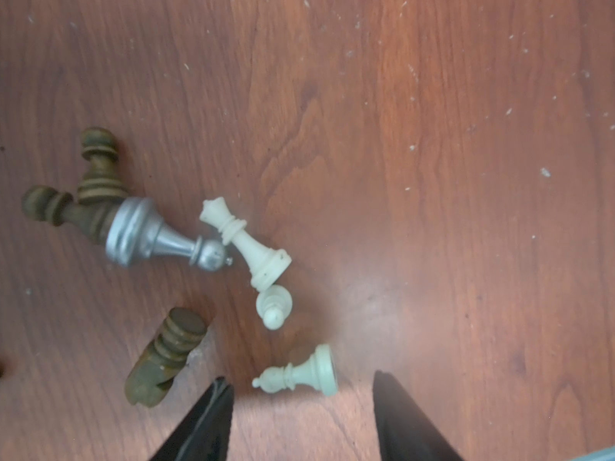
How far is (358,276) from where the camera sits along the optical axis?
126mm

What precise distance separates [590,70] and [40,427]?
310 millimetres

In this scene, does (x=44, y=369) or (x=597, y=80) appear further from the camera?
(x=597, y=80)

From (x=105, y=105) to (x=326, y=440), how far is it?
0.575 ft

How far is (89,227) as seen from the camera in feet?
0.297

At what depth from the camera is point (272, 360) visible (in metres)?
0.123

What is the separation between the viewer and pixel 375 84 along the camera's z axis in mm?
121

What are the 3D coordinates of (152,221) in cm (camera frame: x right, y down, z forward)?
(-5.7, -0.3, 9.5)

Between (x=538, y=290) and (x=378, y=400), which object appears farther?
(x=538, y=290)

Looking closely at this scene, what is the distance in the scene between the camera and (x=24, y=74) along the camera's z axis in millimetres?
101

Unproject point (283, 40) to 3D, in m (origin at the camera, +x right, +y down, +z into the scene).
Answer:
(-0.010, -0.078, 0.114)

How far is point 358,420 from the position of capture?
13.1cm

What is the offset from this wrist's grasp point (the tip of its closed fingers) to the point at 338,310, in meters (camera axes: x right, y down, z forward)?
(0.015, -0.014, 0.031)

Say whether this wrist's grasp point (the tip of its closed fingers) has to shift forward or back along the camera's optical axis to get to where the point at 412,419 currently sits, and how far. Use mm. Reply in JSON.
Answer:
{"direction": "back", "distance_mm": 26}

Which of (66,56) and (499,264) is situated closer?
(66,56)

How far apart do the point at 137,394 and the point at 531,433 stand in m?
0.210

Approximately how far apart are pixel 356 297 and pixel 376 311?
1.3 cm

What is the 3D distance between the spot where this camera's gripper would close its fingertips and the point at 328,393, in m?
0.040

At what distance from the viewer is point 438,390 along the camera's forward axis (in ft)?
0.452

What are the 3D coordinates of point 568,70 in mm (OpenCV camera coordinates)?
(136, -78, 135)

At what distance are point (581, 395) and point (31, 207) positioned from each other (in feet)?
0.929

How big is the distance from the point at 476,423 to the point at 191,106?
0.692 ft

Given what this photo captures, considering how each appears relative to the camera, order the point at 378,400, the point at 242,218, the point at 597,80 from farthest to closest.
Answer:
the point at 597,80 → the point at 242,218 → the point at 378,400

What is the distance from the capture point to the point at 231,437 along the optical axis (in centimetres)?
12.3

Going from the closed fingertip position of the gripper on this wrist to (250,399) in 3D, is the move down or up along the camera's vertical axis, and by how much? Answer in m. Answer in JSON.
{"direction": "down", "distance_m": 0.024}

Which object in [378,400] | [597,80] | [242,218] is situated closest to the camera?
[378,400]

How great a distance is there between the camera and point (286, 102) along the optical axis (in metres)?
0.116
